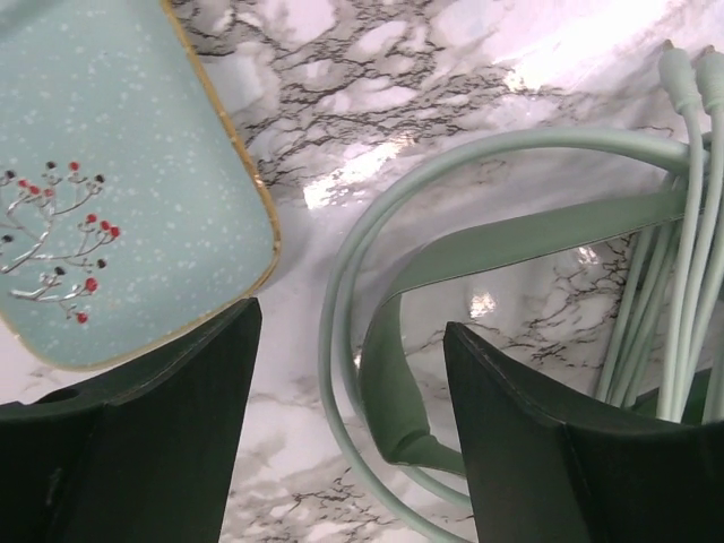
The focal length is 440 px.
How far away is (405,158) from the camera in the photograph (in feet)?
0.62

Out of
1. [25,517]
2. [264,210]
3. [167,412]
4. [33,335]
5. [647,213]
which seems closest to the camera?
[25,517]

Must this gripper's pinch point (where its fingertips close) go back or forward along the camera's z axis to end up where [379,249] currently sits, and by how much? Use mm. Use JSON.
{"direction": "forward", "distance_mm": 49}

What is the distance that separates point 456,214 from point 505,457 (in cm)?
11.8

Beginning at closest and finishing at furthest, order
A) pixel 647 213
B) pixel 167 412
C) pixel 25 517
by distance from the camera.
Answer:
pixel 25 517 < pixel 167 412 < pixel 647 213

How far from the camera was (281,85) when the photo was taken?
187mm

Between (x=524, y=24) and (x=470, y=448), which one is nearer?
(x=470, y=448)

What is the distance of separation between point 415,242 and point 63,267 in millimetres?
162

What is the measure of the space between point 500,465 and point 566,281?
0.392 feet

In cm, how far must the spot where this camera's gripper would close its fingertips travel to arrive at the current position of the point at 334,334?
6.2

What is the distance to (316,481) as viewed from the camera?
0.750 ft

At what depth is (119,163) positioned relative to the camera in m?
0.19

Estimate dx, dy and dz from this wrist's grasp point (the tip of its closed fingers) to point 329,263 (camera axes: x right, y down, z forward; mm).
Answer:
(-10, -25, 53)

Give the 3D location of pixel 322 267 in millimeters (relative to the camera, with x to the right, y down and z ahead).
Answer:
(-19, -4, 203)

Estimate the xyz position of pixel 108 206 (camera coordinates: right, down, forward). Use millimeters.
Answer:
(-115, -32, 197)

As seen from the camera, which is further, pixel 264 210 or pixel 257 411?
pixel 257 411

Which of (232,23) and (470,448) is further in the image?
(232,23)

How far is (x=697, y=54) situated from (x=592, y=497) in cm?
18.5

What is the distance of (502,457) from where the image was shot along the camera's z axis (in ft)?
0.31

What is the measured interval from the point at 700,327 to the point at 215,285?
0.18 m

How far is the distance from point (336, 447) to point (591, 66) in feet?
0.67

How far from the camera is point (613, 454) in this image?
5.7cm

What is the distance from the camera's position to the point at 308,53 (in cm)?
18.3

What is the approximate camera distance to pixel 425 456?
193mm

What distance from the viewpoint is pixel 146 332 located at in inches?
7.64

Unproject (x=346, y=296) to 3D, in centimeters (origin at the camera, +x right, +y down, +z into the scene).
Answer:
(-0.8, 0.9, 20.5)

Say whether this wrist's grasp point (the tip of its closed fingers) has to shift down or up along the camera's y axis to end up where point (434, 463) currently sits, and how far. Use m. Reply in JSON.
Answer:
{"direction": "down", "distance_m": 0.062}
